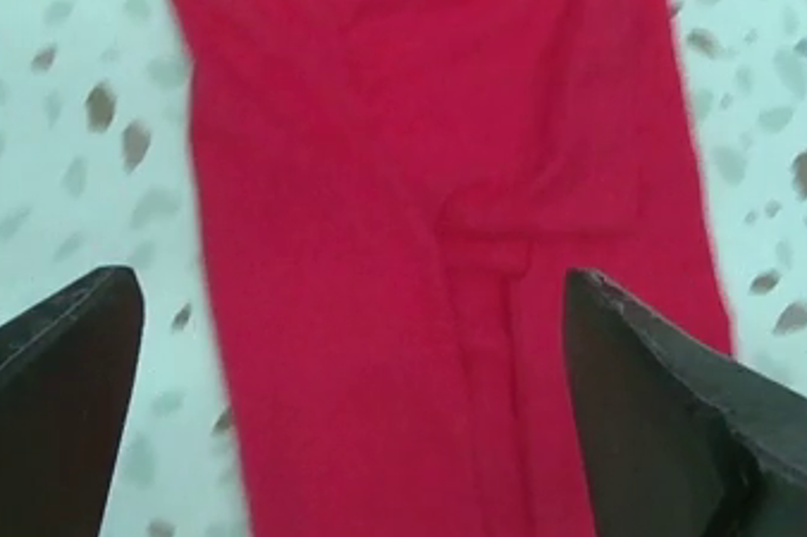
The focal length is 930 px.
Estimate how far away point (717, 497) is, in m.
0.080
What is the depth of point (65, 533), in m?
0.113
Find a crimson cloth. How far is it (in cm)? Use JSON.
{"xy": [440, 118], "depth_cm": 42.0}
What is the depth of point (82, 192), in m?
0.401
